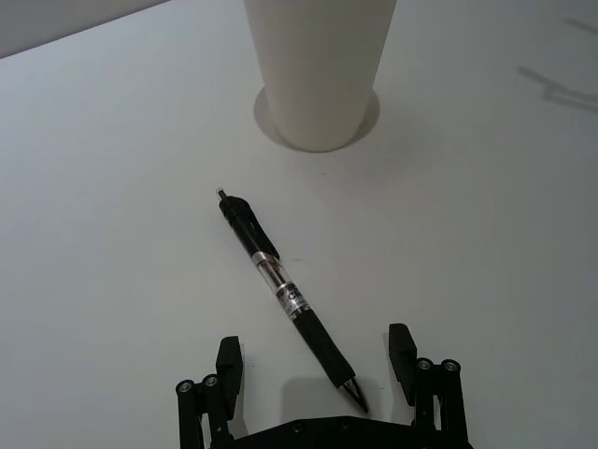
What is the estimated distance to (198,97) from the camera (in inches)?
10.77

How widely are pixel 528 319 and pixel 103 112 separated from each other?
30.0 centimetres

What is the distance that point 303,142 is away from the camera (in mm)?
237

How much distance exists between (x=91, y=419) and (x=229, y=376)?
0.222ft

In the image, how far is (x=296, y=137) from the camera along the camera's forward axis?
0.236m

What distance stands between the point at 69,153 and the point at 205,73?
116mm

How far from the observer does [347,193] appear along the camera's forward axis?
0.749 feet

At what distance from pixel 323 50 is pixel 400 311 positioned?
0.442 ft

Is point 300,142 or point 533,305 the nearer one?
point 533,305

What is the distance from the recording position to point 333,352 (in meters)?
0.175

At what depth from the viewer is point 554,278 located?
8.01 inches

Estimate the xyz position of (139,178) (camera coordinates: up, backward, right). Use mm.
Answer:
(26, -232, -101)

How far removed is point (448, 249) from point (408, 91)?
13.1cm

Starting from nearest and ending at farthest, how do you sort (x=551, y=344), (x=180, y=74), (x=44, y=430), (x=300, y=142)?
(x=44, y=430) < (x=551, y=344) < (x=300, y=142) < (x=180, y=74)

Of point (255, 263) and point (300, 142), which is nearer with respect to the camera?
point (255, 263)

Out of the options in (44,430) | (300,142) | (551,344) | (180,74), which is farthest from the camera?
(180,74)

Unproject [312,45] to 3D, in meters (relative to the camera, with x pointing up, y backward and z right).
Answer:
(0.079, -0.168, 0.006)

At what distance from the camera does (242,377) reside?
0.176 m

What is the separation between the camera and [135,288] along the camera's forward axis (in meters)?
0.196

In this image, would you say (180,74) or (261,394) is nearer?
(261,394)

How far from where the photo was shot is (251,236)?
0.676 feet

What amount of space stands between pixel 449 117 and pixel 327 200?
118mm

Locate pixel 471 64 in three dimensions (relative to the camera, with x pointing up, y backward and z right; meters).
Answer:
(0.127, -0.299, 0.140)
